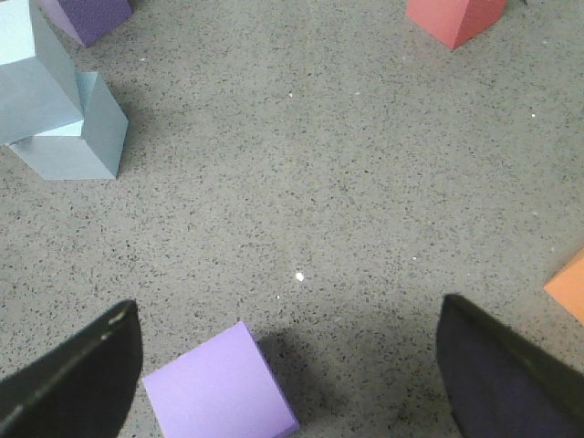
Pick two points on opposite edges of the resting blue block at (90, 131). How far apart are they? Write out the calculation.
Physical span ≈ 8.4 cm
Edges: (46, 179), (116, 104)
Apparent span = √((116 − 46)² + (179 − 104)²) = 103 px
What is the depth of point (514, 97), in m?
0.383
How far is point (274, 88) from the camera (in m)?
0.405
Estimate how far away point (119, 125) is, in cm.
37.6
